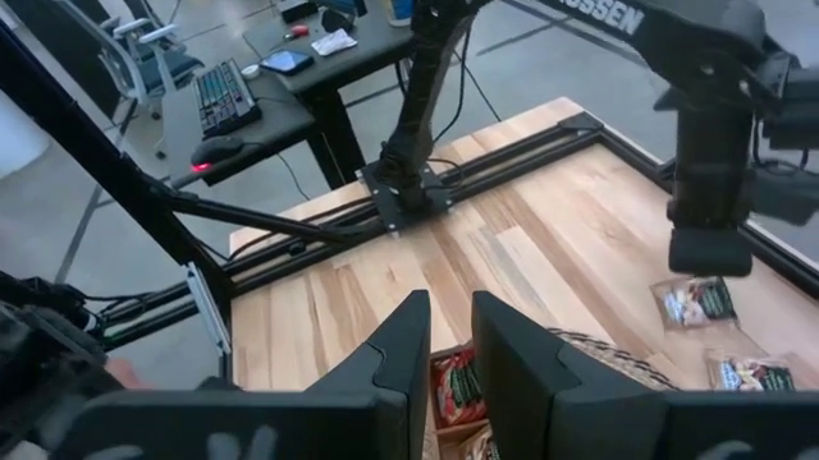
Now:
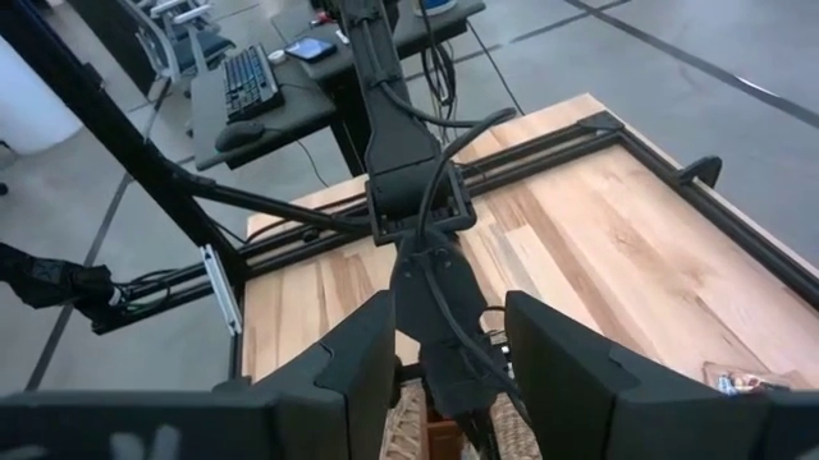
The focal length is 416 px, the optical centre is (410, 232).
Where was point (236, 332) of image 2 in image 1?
[224, 353]
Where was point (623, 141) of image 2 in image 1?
[604, 140]
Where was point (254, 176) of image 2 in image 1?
[232, 192]
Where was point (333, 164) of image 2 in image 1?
[313, 176]
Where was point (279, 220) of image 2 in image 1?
[264, 234]
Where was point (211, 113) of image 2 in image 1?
[185, 130]
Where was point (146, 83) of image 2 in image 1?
[110, 106]
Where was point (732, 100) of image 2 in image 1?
hidden
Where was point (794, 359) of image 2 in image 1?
[791, 341]
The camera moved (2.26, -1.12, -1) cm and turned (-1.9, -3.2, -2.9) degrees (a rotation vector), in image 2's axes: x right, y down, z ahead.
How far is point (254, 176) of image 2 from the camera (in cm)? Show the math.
Same point in image 1: (232, 192)
Lens distortion: small
Without the rotation = (232, 192) rotated by (1.9, 3.2, 2.9) degrees = (261, 171)
Shift in x = 261 − 254 = 7 px, too small to triangulate
Depth ≈ 249.4 cm
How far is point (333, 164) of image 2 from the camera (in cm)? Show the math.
Same point in image 1: (313, 176)
Lens distortion: small
Without the rotation = (313, 176) rotated by (1.9, 3.2, 2.9) degrees = (340, 158)
Shift in x = 340 − 333 = 7 px, too small to triangulate
Depth ≈ 232.4 cm
